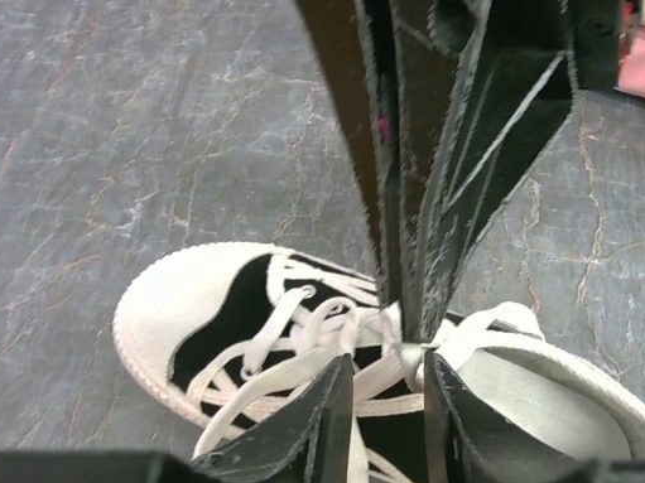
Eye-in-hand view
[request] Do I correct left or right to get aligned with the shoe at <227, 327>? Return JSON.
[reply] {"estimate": "left"}
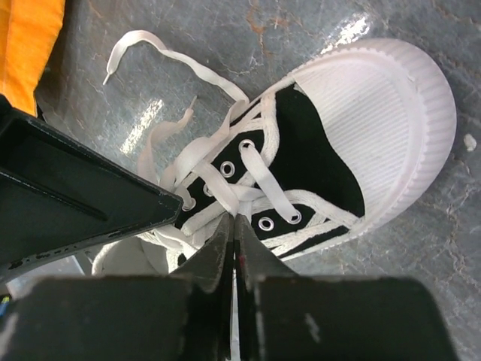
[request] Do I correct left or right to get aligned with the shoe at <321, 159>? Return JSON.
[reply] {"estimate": "right"}
